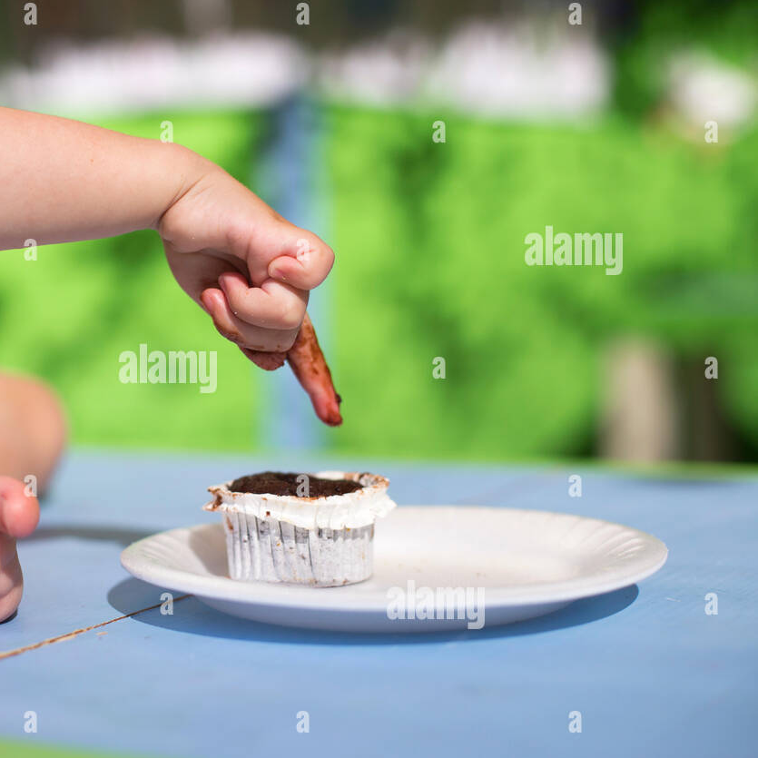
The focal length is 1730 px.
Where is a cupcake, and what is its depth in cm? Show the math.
Position in the image: (301, 526)
Edge pixels: (207, 510), (393, 506)
Apparent size = √((393 - 207)² + (510 - 506)²) = 186 px
Real size ≈ 6.9 cm
Depth = focal length × real size / apparent size = 1730 × 6.9 / 186 = 64.2 cm
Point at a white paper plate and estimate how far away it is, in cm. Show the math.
Position in the image: (419, 573)
Edge pixels: (132, 573), (664, 558)
Apparent size = √((664 - 132)² + (573 - 558)²) = 532 px
Real size ≈ 19.8 cm
Depth = focal length × real size / apparent size = 1730 × 19.8 / 532 = 64.4 cm
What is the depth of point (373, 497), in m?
0.642
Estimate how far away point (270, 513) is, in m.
0.628
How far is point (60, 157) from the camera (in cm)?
59.9
